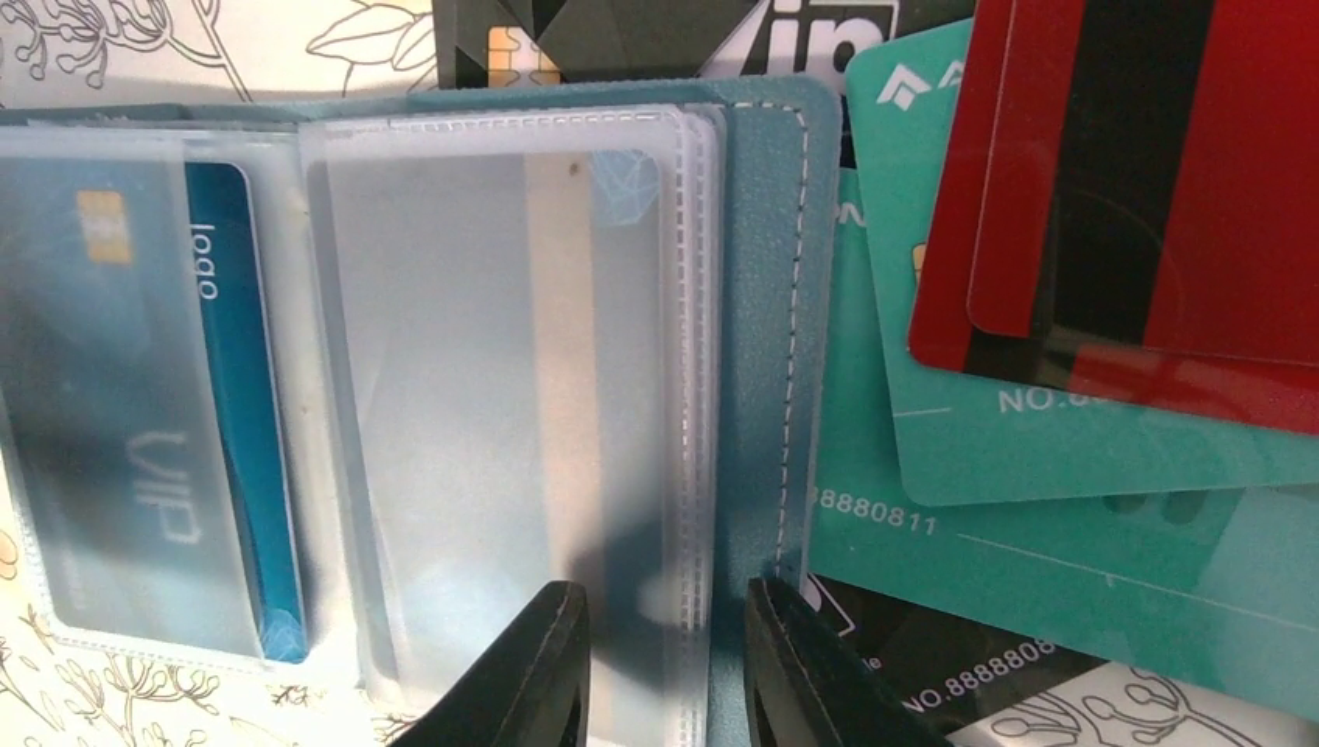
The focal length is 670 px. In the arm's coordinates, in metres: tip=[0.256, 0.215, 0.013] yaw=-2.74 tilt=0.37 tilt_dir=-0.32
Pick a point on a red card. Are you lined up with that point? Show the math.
Red card: pixel (1248, 392)
Going straight down, the gripper lands at: (675, 617)
Gap right in the picture ≈ 0.063 m
Gap up in the picture ≈ 0.036 m
Picture right, in the arm's axes = (cos(yaw), sin(yaw)) = (cos(-2.74), sin(-2.74)) = (-0.920, -0.391)
Picture up, in the arm's axes = (-sin(yaw), cos(yaw)) = (0.391, -0.920)
Move = gap right * picture right + gap up * picture up = 0.063 * (-0.920, -0.391) + 0.036 * (0.391, -0.920) = (-0.044, -0.058) m
Goal = tip + move = (0.256, 0.215) + (-0.044, -0.058) = (0.212, 0.157) m
Distance to move = sqrt((-0.044)^2 + (-0.058)^2) = 0.073 m
Lined up (within 0.02 m)? 0.073 >= 0.02, so no
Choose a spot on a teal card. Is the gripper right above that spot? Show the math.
Teal card: pixel (1000, 442)
Going straight down, the gripper lands at: (675, 617)
Gap right in the picture ≈ 0.040 m
Gap up in the picture ≈ 0.028 m
Picture right, in the arm's axes = (cos(yaw), sin(yaw)) = (cos(-2.74), sin(-2.74)) = (-0.920, -0.391)
Picture up, in the arm's axes = (-sin(yaw), cos(yaw)) = (0.391, -0.920)
Move = gap right * picture right + gap up * picture up = 0.040 * (-0.920, -0.391) + 0.028 * (0.391, -0.920) = (-0.026, -0.041) m
Goal = tip + move = (0.256, 0.215) + (-0.026, -0.041) = (0.230, 0.174) m
Distance to move = sqrt((-0.026)^2 + (-0.041)^2) = 0.049 m
Lined up (within 0.02 m)? 0.049 >= 0.02, so no
